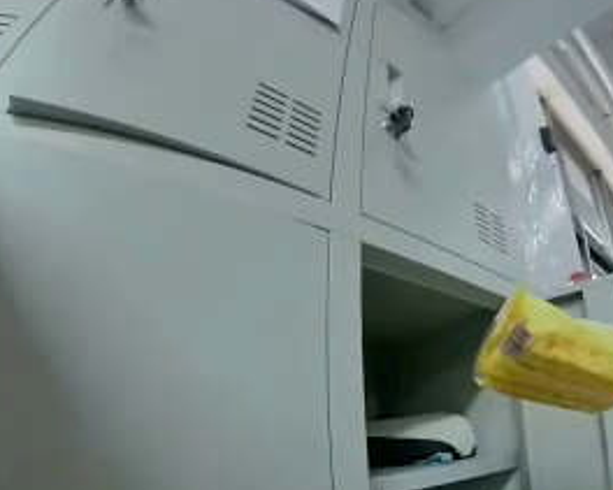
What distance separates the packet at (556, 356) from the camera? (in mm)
164 millimetres
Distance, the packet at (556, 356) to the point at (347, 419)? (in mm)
156 millimetres
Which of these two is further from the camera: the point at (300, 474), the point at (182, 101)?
the point at (182, 101)
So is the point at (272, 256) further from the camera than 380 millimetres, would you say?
nope
